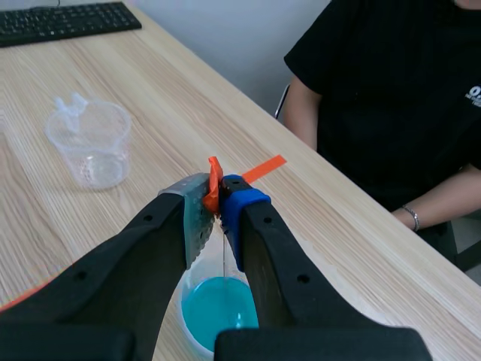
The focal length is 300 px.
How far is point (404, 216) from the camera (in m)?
0.598
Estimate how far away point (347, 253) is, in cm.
39.6
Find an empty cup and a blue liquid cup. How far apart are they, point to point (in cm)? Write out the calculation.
Empty cup: at (90, 141), depth: about 41.9 cm
Blue liquid cup: at (217, 310), depth: about 30.7 cm
Offset in the image plane: about 27.2 cm
Depth offset = 41.9 - 30.7 = 11.2 cm
Distance = sqrt(offset in the image plane^2 + depth offset^2) = sqrt(27.2^2 + 11.2^2) = 29.4 cm
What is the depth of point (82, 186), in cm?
39.5
